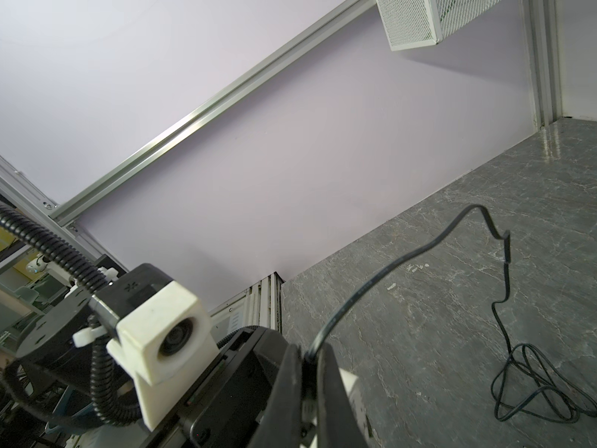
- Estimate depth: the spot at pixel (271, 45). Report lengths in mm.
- ~443 mm
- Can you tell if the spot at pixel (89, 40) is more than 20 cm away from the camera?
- Yes
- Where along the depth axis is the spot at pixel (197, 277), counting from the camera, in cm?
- ~66.5 cm
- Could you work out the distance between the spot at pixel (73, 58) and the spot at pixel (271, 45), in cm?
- ~33.5 cm
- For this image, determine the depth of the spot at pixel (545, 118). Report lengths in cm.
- ~53.2 cm
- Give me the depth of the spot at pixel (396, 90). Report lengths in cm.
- ~50.5 cm
